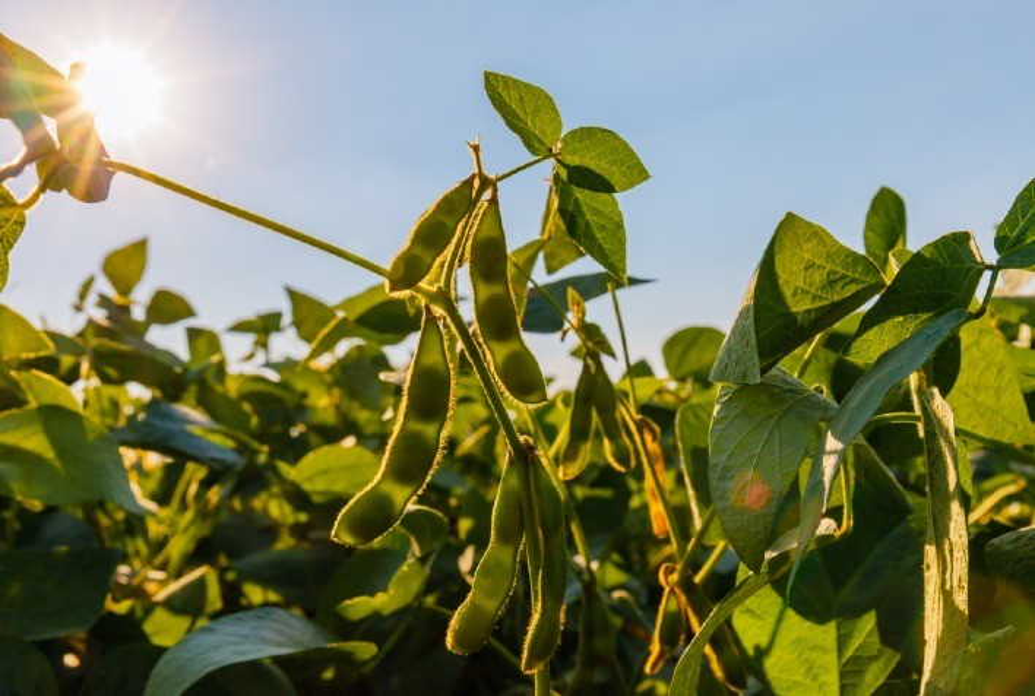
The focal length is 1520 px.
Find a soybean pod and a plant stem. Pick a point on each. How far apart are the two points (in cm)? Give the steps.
Soybean pod: pixel (407, 443), depth ≈ 35.4 cm
Plant stem: pixel (244, 215), depth ≈ 32.8 cm
Difference across the image ≈ 6.1 cm
Depth difference = 35.4 − 32.8 = 2.6 cm
Straight-line distance = √(difference across the image² + depth difference²) = √(6.1² + 2.6²) = 6.6 cm
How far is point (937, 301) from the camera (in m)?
0.341
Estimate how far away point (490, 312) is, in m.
0.352
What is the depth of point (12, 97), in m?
0.328
